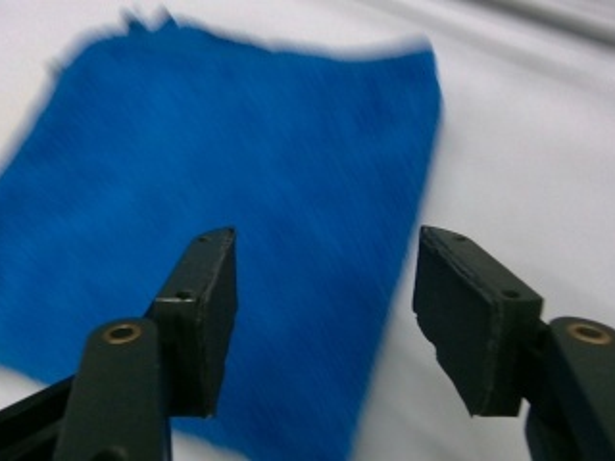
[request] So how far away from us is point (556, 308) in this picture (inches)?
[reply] Around 5.3 inches
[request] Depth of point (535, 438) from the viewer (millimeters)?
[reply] Around 67 millimeters
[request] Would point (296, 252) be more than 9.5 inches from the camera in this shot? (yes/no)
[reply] No
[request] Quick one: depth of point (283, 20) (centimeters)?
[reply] Around 21.6 centimeters
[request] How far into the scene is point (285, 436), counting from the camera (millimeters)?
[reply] Around 120 millimeters
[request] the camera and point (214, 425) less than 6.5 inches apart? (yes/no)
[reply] Yes
